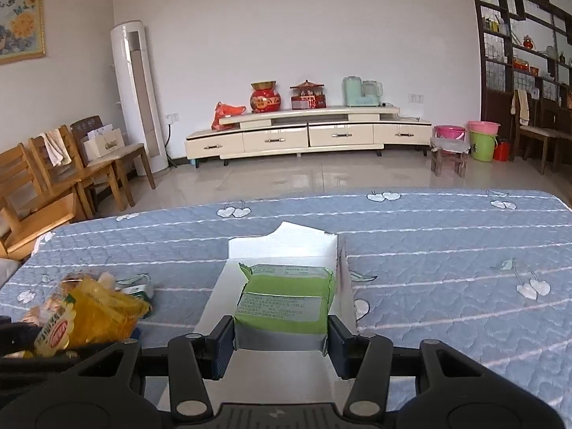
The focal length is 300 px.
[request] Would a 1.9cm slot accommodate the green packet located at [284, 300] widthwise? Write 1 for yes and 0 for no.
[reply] 0
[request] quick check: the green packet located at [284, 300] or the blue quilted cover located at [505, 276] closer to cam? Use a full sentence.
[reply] When the green packet located at [284, 300] and the blue quilted cover located at [505, 276] are compared by distance to the camera, the closer is the green packet.
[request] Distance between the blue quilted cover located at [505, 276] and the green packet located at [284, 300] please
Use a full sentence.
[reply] Measured point to point, the blue quilted cover located at [505, 276] and the green packet located at [284, 300] are 334mm apart.
